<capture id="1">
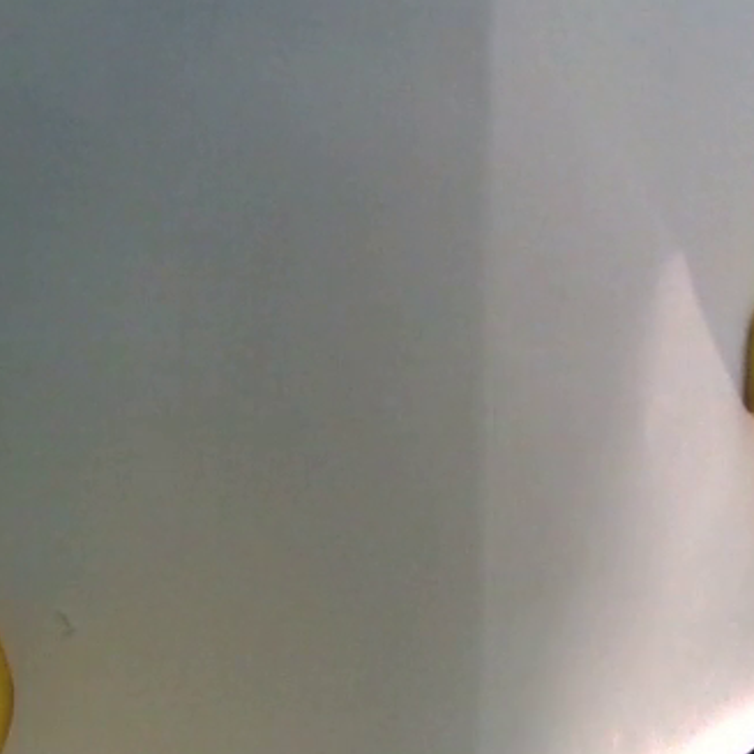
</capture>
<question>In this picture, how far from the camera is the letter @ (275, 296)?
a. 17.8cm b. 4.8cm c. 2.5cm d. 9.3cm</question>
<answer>d.</answer>
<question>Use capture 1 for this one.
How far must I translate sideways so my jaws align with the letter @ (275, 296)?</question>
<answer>Left by 1.8cm.</answer>
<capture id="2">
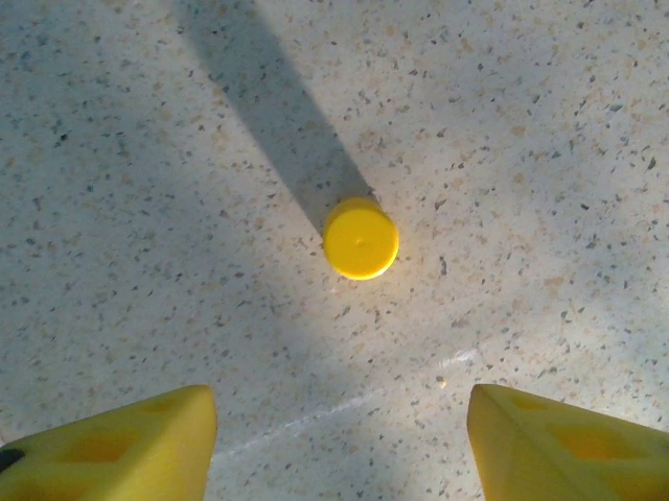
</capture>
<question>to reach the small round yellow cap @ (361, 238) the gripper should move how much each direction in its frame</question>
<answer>Right by 0.6cm, then up by 1.8cm, then forward by 5.4cm.</answer>
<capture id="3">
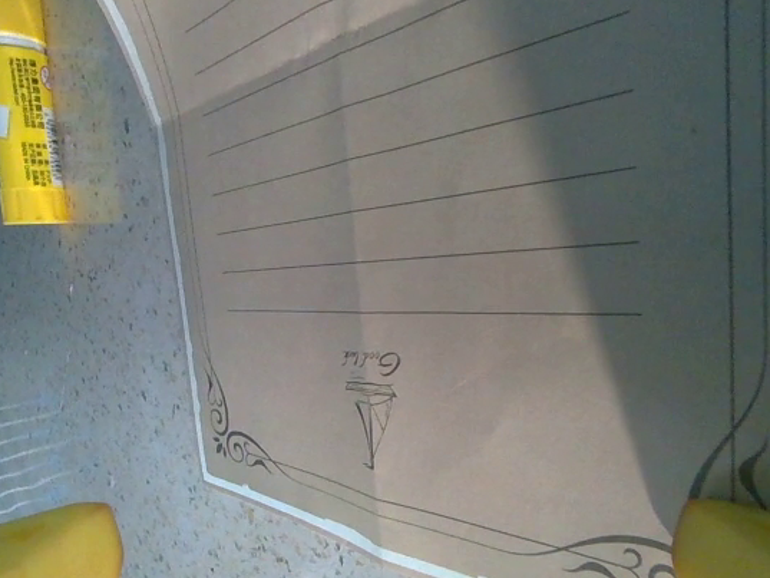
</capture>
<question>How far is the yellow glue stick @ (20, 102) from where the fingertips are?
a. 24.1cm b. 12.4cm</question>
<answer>a.</answer>
